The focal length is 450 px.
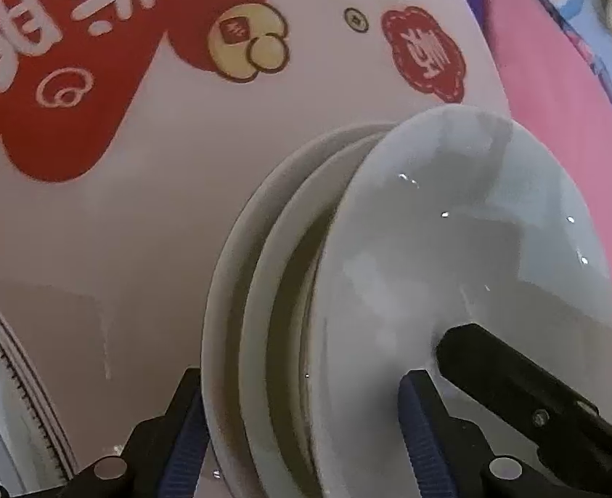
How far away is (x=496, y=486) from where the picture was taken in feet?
0.23

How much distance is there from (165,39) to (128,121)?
4.9 cm

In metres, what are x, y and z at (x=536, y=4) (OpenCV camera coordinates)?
(0.532, -0.565, 0.868)

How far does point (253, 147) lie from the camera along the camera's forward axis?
0.21m

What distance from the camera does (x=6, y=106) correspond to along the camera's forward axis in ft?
0.51

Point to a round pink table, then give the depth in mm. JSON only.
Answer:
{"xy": [131, 239], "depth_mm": 176}

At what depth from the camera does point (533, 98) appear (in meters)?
0.76

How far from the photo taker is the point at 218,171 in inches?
7.98

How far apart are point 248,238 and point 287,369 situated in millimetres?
33

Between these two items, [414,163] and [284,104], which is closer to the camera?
[414,163]

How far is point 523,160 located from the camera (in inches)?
5.66

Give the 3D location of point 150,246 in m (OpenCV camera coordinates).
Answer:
(-0.063, -0.001, 0.180)

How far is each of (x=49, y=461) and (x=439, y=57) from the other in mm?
341

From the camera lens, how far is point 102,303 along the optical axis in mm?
166

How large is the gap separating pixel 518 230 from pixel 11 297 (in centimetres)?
18.7

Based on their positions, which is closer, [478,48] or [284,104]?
[284,104]

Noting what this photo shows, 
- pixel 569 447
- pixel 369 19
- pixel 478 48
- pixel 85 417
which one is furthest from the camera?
pixel 478 48

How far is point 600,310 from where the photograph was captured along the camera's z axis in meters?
0.16
